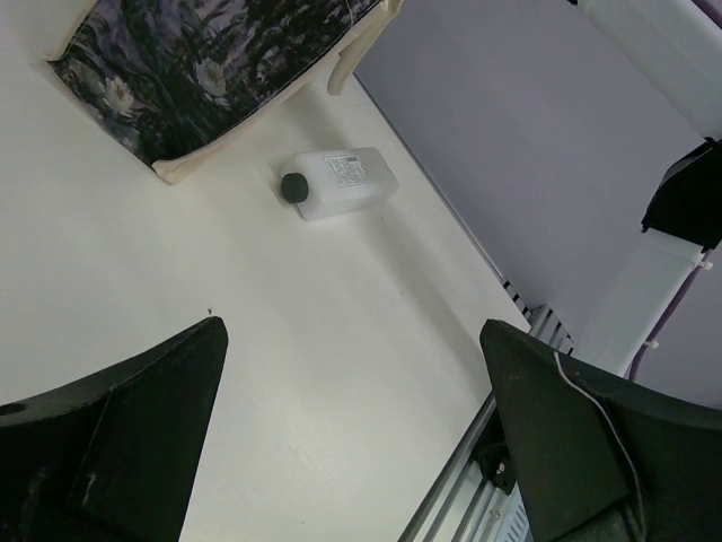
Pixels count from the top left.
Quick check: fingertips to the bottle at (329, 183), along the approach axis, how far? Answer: 0.351m
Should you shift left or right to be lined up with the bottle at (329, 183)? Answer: left
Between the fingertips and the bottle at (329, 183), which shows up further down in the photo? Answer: the fingertips
